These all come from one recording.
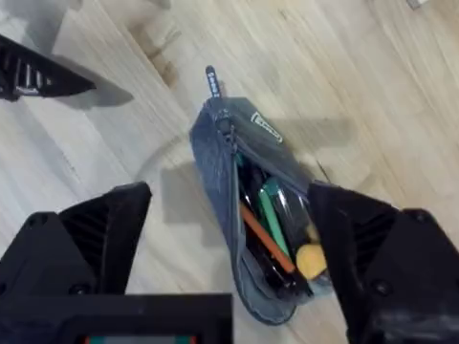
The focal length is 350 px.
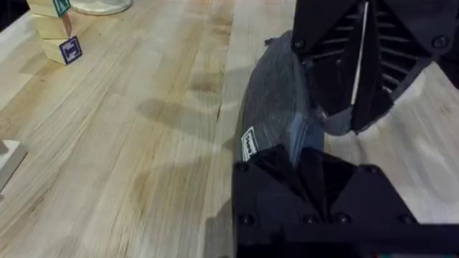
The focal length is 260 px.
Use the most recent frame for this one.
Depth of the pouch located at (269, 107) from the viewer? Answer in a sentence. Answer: The depth of the pouch located at (269, 107) is 21.1 centimeters.
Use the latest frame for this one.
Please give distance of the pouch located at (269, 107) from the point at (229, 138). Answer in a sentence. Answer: Going straight from the pouch located at (269, 107) to the point at (229, 138) covers 9.4 centimeters.
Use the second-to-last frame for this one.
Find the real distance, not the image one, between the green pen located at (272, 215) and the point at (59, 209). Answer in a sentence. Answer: From the green pen located at (272, 215) to the point at (59, 209) it is 23.8 centimeters.
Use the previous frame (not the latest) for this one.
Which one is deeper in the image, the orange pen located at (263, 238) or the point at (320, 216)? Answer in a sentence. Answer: From the camera's viewpoint, the farther of the point at (320, 216) and the orange pen located at (263, 238) is the orange pen located at (263, 238).
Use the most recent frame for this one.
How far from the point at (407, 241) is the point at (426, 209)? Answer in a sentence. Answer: Going straight from the point at (426, 209) to the point at (407, 241) covers 21.8 centimeters.
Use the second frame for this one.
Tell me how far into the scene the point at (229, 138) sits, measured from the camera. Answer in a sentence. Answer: Measured from the camera, the point at (229, 138) is 29.4 centimeters away.
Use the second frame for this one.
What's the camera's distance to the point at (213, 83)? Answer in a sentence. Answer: Relative to the camera, the point at (213, 83) sits at a depth of 35.3 centimeters.
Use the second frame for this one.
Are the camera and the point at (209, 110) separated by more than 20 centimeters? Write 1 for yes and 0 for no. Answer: 1
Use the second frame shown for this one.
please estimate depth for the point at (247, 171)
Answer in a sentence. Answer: The depth of the point at (247, 171) is 15.8 centimeters.
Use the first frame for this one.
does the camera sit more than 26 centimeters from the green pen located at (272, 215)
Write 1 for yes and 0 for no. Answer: 1
